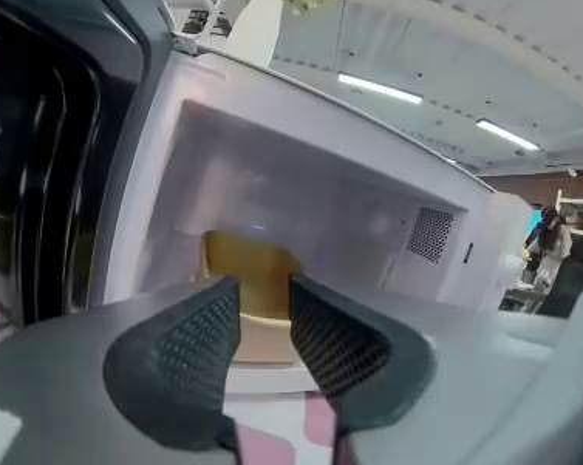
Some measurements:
Q: Say the depth of the spot at (135, 223). (Unit: cm) A rough figure will do. Format: JSON
A: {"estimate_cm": 11}
Q: Depth reading at the spot at (342, 213) (cm)? A rough figure will do. Format: JSON
A: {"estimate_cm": 43}
Q: The container @ (248, 257) — depth (cm)? A rough figure will do. Format: JSON
A: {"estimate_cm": 30}
Q: Which is further off, the spot at (129, 258) or the spot at (424, 189)? Format: JSON
A: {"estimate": "spot at (424, 189)"}
Q: Depth reading at the spot at (339, 142) (cm)? A rough figure will do. Format: JSON
A: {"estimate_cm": 14}
